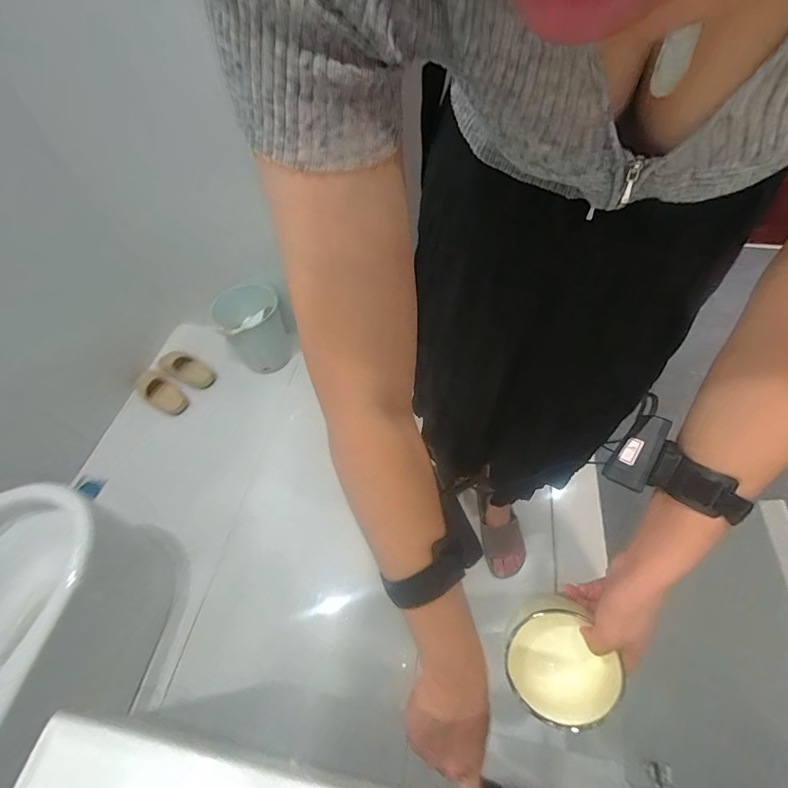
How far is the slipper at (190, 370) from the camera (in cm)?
142.9
